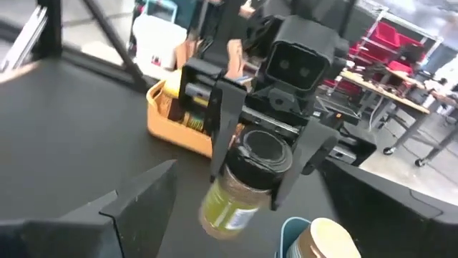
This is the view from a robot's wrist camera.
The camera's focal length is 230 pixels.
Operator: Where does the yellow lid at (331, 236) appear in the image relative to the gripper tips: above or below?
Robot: below
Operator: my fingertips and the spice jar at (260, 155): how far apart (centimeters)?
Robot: about 5 centimeters
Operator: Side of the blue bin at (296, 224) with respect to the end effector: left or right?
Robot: right
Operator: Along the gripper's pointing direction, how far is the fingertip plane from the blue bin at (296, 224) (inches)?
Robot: about 6 inches
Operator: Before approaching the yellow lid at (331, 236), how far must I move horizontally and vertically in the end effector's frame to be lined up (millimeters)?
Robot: right: 100 millimeters, then down: 143 millimeters
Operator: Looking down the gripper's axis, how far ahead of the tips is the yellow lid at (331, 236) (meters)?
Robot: about 0.10 meters
